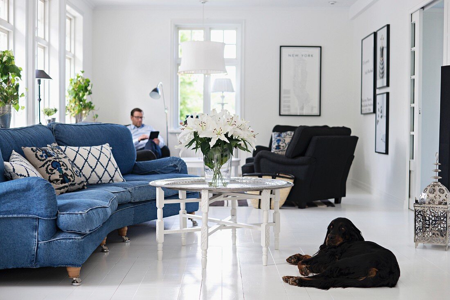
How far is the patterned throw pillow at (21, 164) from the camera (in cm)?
293.9
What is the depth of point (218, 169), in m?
3.021
